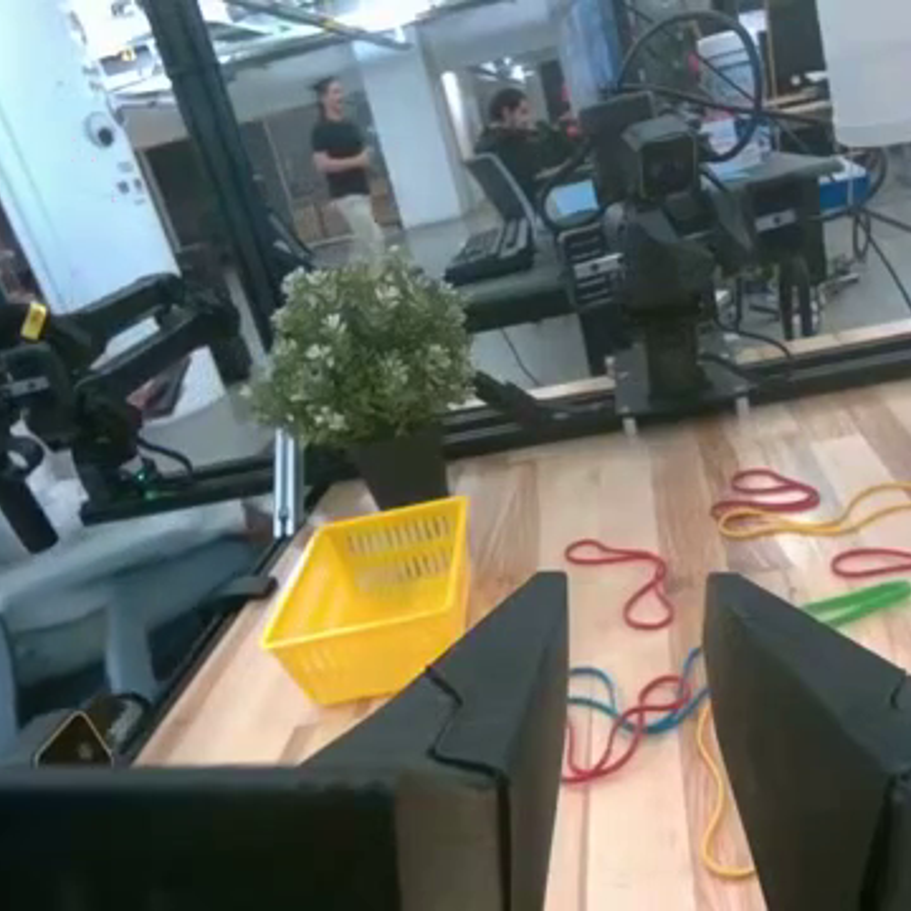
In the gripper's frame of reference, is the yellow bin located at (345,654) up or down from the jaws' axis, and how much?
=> down 206 mm
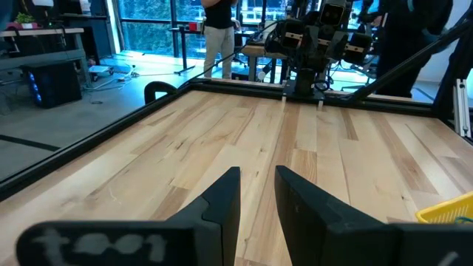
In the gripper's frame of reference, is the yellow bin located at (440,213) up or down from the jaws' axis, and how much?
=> down 105 mm
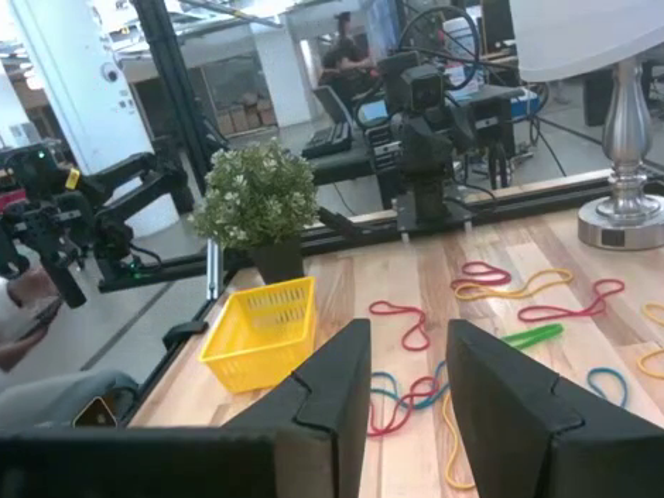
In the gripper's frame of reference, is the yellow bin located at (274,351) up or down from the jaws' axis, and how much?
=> down 190 mm
